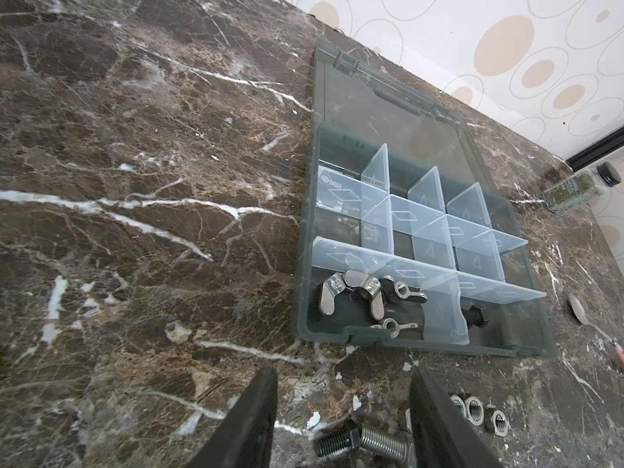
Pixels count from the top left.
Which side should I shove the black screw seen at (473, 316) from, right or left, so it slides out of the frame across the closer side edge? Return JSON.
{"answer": "left"}
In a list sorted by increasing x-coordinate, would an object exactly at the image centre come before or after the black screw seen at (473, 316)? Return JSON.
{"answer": "before"}
